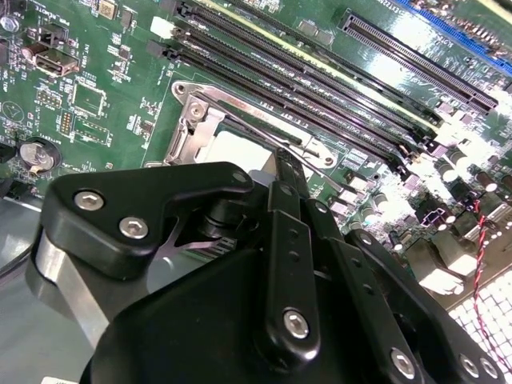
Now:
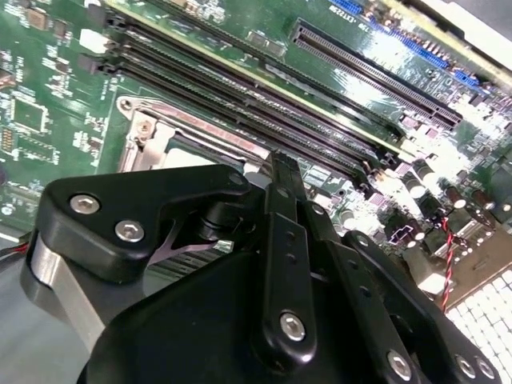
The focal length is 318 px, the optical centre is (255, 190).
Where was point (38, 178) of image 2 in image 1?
[90, 160]
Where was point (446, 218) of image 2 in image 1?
[477, 201]
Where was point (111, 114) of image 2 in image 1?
[165, 98]
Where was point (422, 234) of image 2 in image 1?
[453, 218]
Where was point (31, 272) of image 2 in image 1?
on the gripper
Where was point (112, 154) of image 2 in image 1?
[162, 136]
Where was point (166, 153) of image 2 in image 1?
[214, 136]
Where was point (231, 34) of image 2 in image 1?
[284, 23]
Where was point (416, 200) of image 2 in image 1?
[447, 184]
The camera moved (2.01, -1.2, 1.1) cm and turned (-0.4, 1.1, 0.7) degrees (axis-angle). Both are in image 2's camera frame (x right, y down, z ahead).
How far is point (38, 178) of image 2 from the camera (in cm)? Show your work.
Same point in image 1: (90, 160)
Lens distortion: small
Corrected for the turn = (90, 160) rotated by (0.4, -1.1, -0.7) degrees = (82, 160)
Disparity in x = 82 − 38 = 44 px
Pixels from centre = 82 − 255 = -173 px
Depth = (focal length × move right − pixels from centre × move ahead) ÷ disparity = (318 × 2.01 − (-173) × 1.1) ÷ 44 = (639.18 − (-190.3)) ÷ 44 = 829.48 ÷ 44 = 18.9 cm
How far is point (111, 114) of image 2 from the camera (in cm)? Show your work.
Same point in image 1: (165, 98)
Lens distortion: small
Corrected for the turn = (165, 98) rotated by (0.4, -1.1, -0.7) degrees = (157, 96)
Disparity in x = 157 − 111 = 46 px
Pixels from centre = 157 − 255 = -98 px
Depth = (focal length × move right − pixels from centre × move ahead) ÷ disparity = (318 × 2.01 − (-98) × 1.1) ÷ 46 = (639.18 − (-107.8)) ÷ 46 = 746.98 ÷ 46 = 16.2 cm
